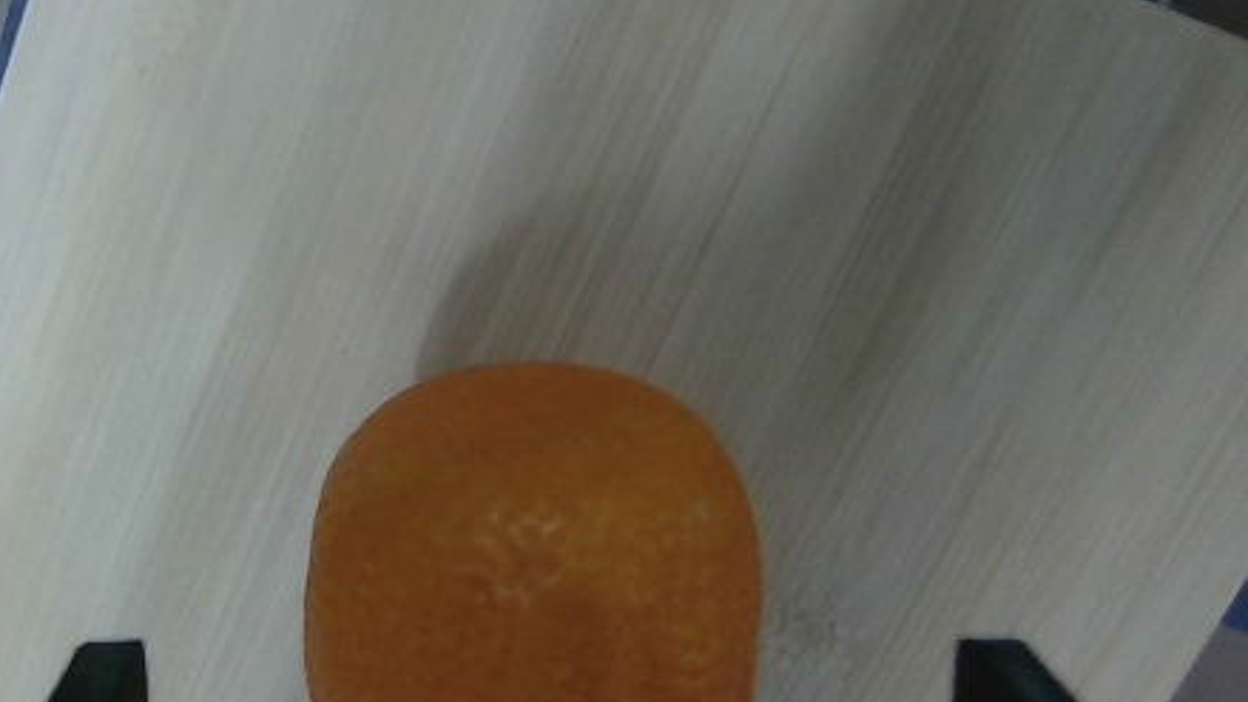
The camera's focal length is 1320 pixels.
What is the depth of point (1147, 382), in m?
0.232
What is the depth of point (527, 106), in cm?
23.2
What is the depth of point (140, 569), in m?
0.260
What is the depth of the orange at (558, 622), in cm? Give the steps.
Physical size ≈ 6.7 cm
Edge pixels: (305, 622), (760, 622)
Apparent size = 760 - 305 = 455 px
Depth = focal length * physical size / apparent size = 1320 * 6.7 / 455 = 19.4 cm
